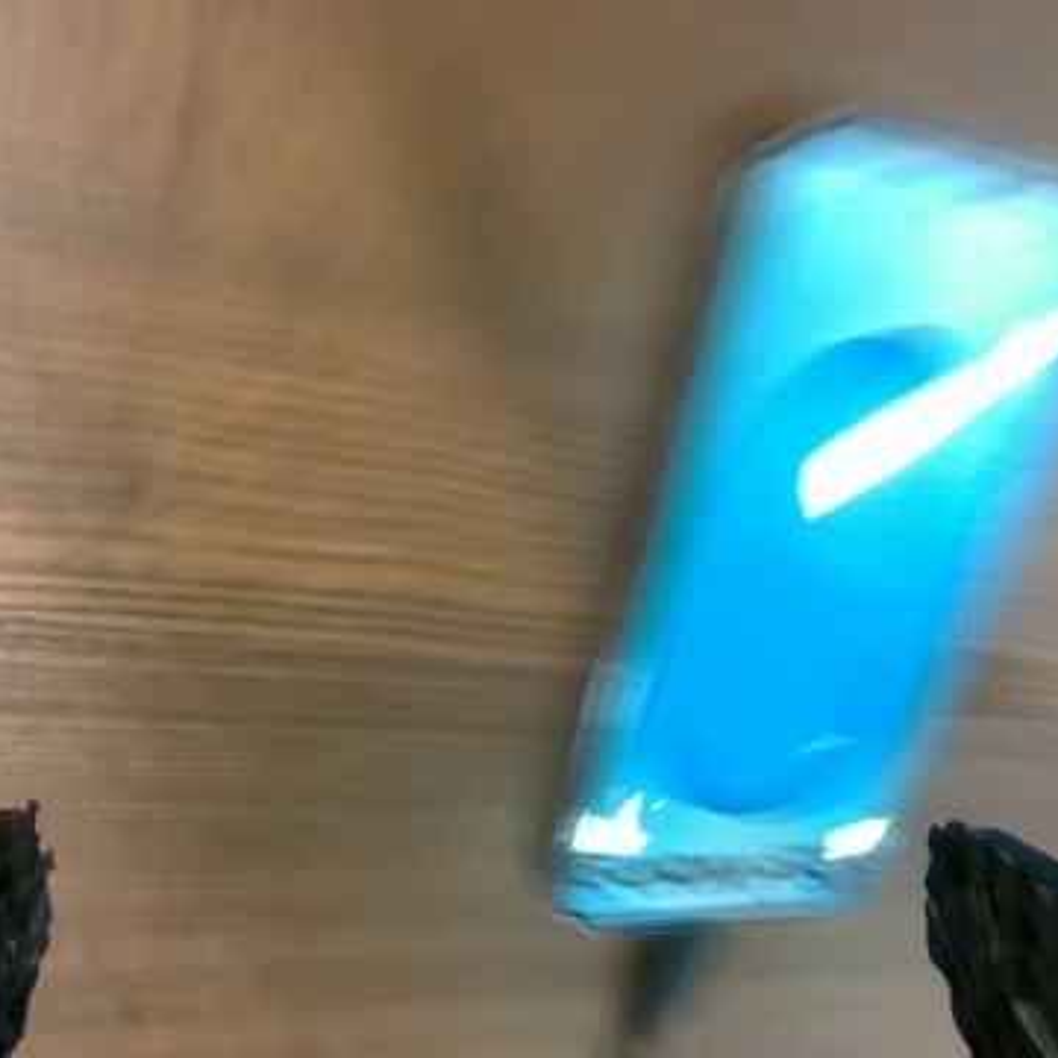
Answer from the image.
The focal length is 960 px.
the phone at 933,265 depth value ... 6 in
